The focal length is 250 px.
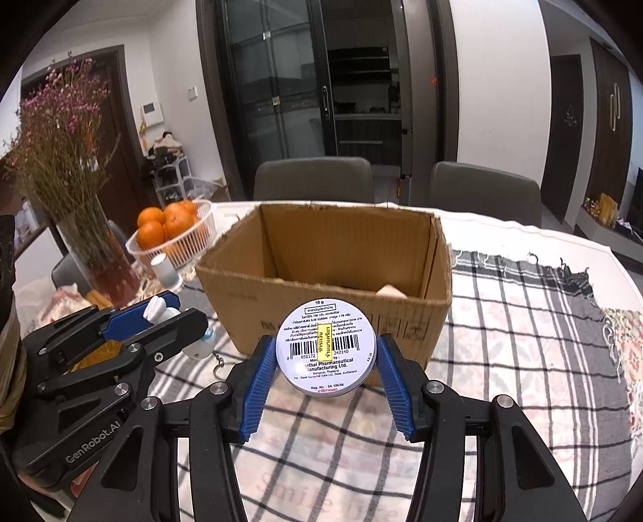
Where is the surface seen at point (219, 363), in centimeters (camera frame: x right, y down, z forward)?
(-14.6, 12.0, 30.6)

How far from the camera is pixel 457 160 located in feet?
3.688

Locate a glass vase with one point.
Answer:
(105, 257)

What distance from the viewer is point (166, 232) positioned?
461 mm

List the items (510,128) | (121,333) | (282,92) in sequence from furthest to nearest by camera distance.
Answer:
(282,92)
(510,128)
(121,333)

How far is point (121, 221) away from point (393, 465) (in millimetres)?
2098

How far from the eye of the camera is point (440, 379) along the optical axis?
0.844 ft

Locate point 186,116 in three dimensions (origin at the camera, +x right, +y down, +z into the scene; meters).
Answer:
(-1.034, -1.201, 1.348)

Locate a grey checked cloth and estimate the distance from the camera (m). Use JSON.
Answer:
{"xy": [523, 321], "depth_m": 0.292}

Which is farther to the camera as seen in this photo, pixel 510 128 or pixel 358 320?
pixel 510 128

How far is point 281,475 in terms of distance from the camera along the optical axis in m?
0.192

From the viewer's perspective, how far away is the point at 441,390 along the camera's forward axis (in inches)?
2.83

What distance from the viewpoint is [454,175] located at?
1.899 feet

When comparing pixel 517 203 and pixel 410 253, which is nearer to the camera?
pixel 410 253

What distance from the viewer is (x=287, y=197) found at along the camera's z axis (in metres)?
0.712

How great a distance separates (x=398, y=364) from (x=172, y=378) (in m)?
0.337

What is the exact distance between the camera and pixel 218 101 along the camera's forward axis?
1.273 metres

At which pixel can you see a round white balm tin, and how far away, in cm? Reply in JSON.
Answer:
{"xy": [326, 351], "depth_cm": 11.1}

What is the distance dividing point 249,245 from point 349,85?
3.561 meters

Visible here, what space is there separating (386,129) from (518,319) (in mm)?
3190
